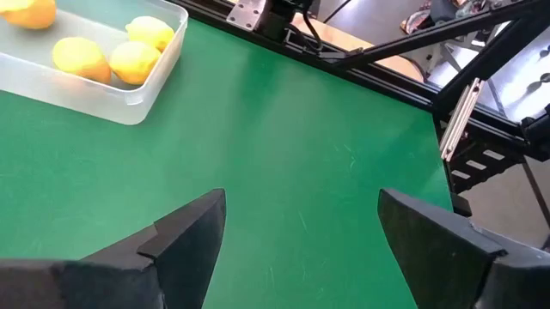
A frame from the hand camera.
* **three-part end effector move to the yellow lemon @ (77, 55):** 23.9 centimetres to the left; 5.8 centimetres up; 23.8 centimetres forward
